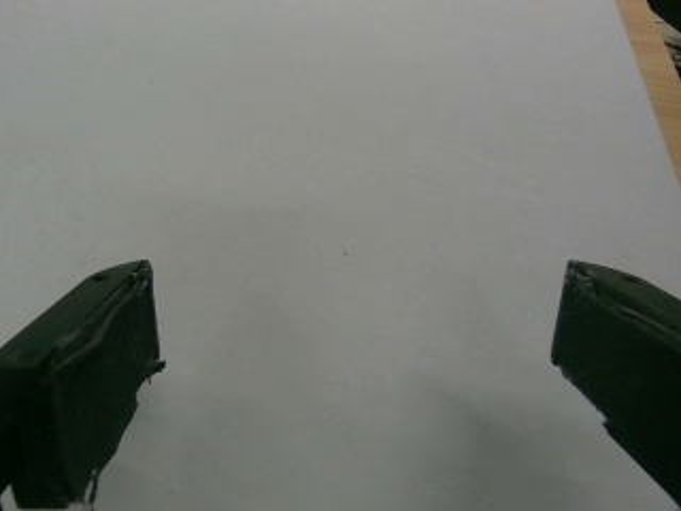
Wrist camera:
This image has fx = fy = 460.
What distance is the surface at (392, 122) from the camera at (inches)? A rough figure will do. 8 in
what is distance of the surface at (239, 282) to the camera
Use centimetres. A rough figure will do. 14 cm
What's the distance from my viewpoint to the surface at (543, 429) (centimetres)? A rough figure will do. 12 cm
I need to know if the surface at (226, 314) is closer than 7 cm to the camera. Nope
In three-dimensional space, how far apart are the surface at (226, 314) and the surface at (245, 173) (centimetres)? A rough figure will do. 6 cm
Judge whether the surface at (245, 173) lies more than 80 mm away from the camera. Yep
